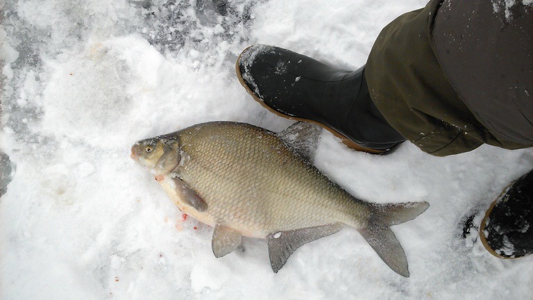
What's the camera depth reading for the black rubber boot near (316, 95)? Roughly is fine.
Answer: approx. 77 centimeters
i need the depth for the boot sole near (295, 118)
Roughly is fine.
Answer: approx. 82 centimeters
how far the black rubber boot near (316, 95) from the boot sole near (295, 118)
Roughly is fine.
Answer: approx. 7 centimeters
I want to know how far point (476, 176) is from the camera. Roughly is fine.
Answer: approx. 83 centimeters
